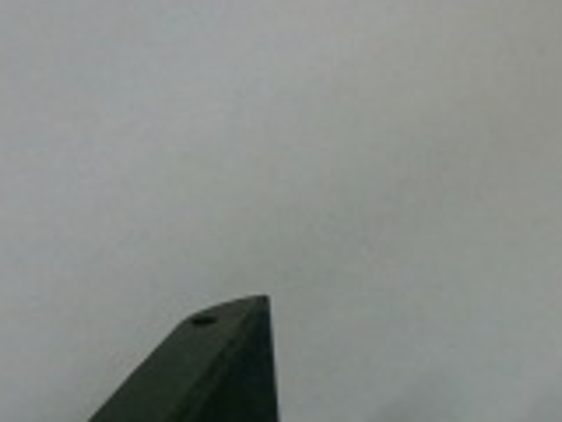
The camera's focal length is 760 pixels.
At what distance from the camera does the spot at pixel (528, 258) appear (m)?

Approximately 0.137 metres

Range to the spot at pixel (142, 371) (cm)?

Approximately 8.3 centimetres

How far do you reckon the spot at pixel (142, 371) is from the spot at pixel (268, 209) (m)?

Approximately 0.074 metres

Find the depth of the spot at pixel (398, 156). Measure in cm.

Approximately 15.6 centimetres

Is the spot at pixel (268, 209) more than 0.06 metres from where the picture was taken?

Yes

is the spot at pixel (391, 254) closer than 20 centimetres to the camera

Yes

